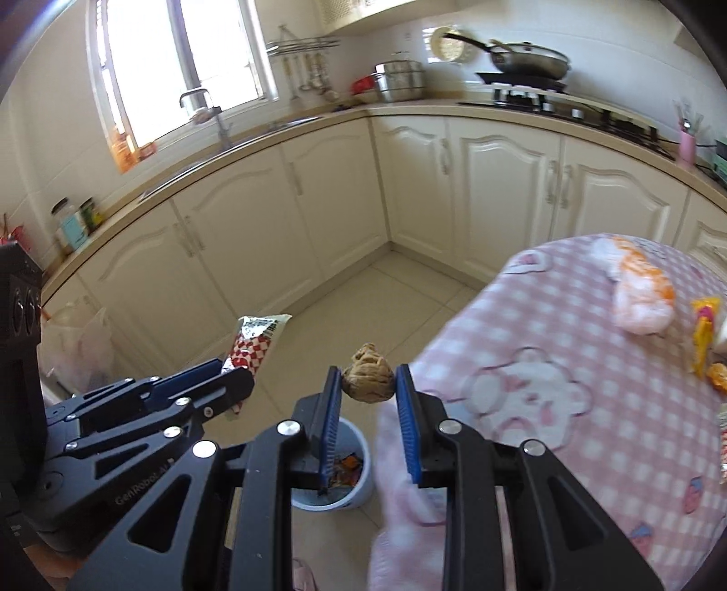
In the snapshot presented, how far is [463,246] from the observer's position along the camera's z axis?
1103 mm

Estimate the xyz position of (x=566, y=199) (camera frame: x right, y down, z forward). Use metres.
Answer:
(0.591, -0.308, 0.631)

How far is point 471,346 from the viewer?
0.614 ft

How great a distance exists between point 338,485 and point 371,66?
2201 millimetres

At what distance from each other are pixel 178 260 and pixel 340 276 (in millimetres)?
766

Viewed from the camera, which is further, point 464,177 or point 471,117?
point 464,177

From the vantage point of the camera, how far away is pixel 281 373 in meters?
1.067

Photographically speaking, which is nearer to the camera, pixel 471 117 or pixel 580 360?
pixel 580 360

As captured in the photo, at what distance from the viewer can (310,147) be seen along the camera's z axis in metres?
0.940

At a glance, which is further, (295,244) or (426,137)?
(295,244)

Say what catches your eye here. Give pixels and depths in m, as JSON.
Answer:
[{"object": "walnut", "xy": [368, 379], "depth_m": 0.117}]

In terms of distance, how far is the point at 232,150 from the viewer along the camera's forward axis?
0.773 metres

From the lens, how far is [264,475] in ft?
0.182

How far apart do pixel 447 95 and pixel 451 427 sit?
1.667m

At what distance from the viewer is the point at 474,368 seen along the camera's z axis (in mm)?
173

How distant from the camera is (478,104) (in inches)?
28.24

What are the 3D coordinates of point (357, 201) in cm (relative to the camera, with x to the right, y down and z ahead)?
(-4.1, -46.8, 121.8)

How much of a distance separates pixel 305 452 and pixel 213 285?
3.432 feet
